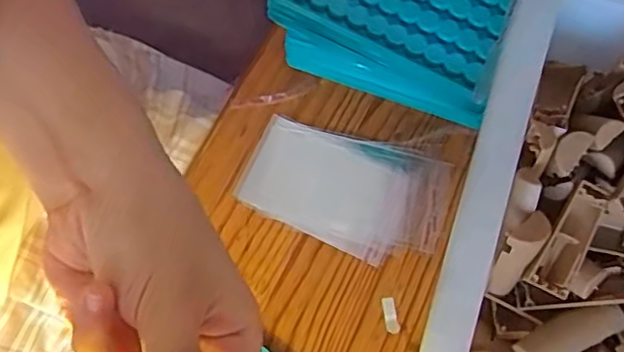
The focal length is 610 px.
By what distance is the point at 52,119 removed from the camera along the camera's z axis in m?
0.231

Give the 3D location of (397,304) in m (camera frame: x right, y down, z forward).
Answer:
(0.051, 0.078, 0.370)

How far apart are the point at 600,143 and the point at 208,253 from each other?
174 mm

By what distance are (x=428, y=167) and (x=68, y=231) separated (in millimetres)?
241

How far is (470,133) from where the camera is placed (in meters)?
0.396

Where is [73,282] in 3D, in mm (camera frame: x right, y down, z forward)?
(-86, 39, 215)

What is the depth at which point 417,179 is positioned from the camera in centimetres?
38.6

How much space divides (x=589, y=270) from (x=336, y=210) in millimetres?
151

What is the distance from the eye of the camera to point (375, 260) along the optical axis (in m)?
0.375

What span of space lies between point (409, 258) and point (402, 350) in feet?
0.181

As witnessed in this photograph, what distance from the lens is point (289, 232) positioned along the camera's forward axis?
375 mm

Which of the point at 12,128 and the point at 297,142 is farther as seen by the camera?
the point at 297,142

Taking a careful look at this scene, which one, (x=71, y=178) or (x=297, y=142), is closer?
(x=71, y=178)

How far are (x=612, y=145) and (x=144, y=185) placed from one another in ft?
0.663

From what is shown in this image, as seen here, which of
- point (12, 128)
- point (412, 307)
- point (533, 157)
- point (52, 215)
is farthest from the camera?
point (412, 307)

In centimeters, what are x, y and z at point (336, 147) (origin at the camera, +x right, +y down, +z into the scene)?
(1.5, -1.8, 39.0)

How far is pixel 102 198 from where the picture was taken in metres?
0.207

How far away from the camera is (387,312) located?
1.204ft

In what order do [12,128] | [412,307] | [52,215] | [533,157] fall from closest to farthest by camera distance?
[52,215]
[12,128]
[533,157]
[412,307]

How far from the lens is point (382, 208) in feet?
1.253

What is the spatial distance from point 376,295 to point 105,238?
208 mm

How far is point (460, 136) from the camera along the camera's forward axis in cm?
39.5
